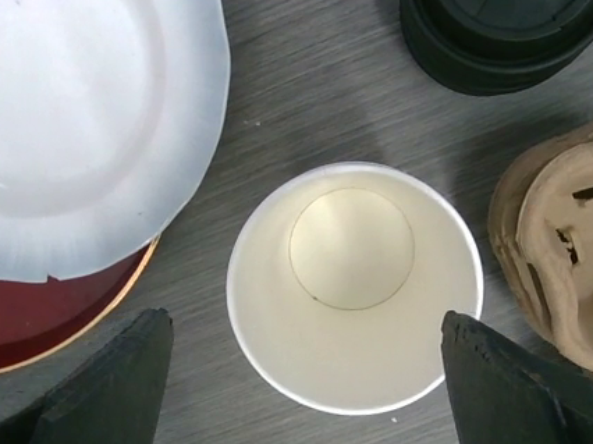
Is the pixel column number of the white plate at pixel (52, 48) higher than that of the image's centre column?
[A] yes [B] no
B
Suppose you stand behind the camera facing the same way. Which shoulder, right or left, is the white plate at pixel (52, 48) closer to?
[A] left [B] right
A
